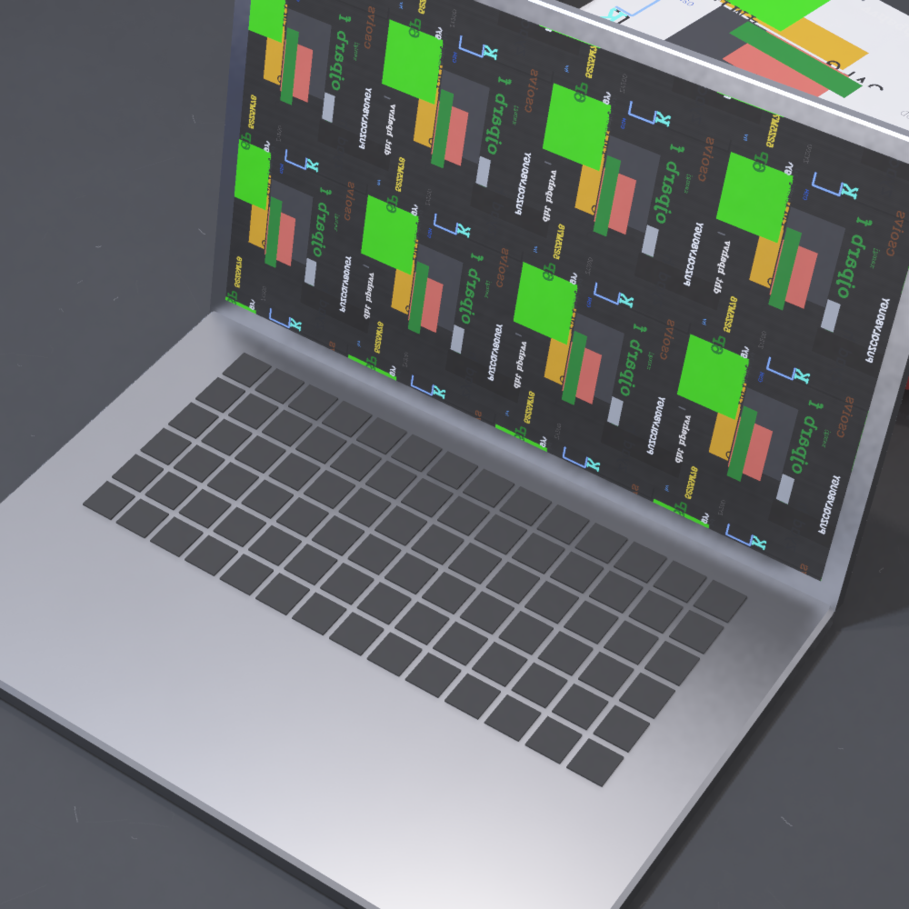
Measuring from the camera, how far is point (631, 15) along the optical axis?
1168mm

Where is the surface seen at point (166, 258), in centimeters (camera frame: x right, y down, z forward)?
(-14.1, -9.6, 104.5)

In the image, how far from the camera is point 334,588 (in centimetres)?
88.0

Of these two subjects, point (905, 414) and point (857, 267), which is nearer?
point (857, 267)

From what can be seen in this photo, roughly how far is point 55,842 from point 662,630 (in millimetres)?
252

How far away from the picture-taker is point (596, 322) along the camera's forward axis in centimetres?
87.6

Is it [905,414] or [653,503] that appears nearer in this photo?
[653,503]

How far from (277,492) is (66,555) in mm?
93

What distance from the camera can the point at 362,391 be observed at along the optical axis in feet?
3.150

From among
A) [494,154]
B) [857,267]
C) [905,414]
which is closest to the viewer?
[857,267]

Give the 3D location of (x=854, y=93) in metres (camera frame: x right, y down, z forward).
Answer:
(0.208, -0.189, 1.115)

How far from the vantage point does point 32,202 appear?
107.8cm

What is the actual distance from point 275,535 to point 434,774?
5.50 inches

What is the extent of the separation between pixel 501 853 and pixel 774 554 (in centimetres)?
17.5

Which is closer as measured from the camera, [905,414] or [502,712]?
[502,712]

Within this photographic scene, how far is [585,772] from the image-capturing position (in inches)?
32.04

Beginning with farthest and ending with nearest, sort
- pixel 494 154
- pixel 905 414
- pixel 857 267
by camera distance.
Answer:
pixel 905 414 → pixel 494 154 → pixel 857 267

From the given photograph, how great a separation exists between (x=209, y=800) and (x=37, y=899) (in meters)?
0.073

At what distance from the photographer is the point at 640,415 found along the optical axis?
0.883 metres

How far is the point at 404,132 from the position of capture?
2.932 feet

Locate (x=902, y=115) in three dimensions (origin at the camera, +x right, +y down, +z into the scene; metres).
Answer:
(0.231, -0.174, 1.100)

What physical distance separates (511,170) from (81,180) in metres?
0.305

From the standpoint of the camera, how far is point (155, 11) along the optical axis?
118.7 centimetres
